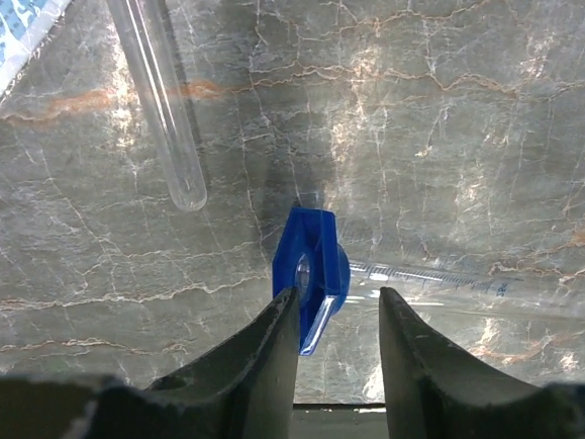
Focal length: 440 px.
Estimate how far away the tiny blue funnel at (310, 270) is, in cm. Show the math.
Actual size ~ 5.1 cm
Endpoints: (305, 355), (315, 209)
Size in the image = sqrt((315 - 305)**2 + (355 - 209)**2) = 146 px
Depth = focal length * actual size / size in the image = 440 * 5.1 / 146 = 15.4 cm
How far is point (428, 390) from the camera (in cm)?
6.8
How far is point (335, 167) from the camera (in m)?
0.170
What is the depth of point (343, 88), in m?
0.153
